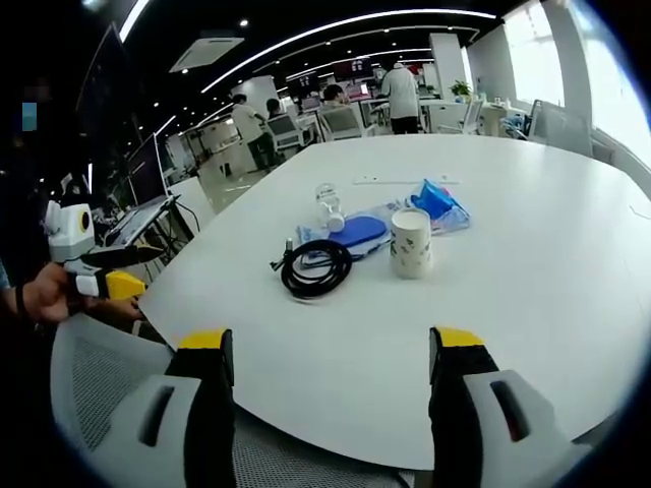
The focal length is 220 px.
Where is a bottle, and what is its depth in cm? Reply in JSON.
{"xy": [331, 214], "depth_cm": 40.6}
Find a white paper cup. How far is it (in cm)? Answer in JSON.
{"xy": [410, 249], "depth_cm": 26.6}
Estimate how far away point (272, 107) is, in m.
2.52
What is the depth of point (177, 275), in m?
0.45
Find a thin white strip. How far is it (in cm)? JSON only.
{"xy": [225, 75], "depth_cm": 348.2}
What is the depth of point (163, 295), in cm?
39.4
